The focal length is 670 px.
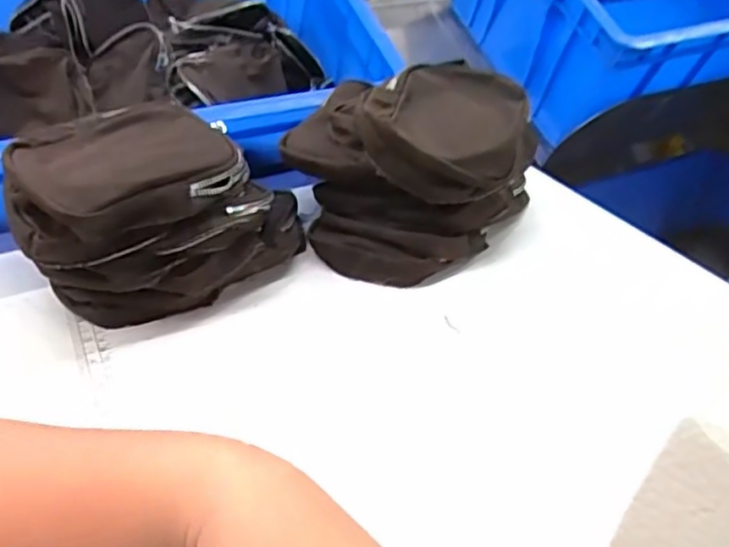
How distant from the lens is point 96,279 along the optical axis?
1.462 feet

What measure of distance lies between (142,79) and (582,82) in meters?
0.548

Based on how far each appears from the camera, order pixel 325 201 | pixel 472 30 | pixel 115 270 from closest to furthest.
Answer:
pixel 115 270
pixel 325 201
pixel 472 30

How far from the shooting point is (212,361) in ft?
1.507

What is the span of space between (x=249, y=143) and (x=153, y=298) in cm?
23.5

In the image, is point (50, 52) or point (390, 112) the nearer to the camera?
point (390, 112)

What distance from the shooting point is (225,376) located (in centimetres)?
46.0

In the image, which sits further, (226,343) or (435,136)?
(435,136)

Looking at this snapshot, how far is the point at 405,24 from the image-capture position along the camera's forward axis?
1.074 meters

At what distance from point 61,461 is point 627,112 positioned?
0.831m

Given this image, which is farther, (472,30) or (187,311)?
(472,30)

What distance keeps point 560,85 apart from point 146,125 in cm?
59.1

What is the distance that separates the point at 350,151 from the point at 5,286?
286 millimetres

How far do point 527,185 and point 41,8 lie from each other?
54.8cm

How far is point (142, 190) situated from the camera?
42.0 cm

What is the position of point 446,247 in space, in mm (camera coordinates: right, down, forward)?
(63, -20, 517)

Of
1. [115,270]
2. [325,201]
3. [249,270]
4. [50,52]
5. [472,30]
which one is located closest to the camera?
[115,270]

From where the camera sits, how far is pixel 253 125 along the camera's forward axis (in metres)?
0.625

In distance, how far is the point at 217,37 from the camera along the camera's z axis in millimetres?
709

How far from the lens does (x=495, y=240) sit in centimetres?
56.9

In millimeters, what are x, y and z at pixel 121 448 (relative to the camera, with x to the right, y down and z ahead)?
(-92, 66, 255)

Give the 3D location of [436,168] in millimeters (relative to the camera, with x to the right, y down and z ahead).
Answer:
(53, -77, 495)

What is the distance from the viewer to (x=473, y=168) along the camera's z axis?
50.2 cm
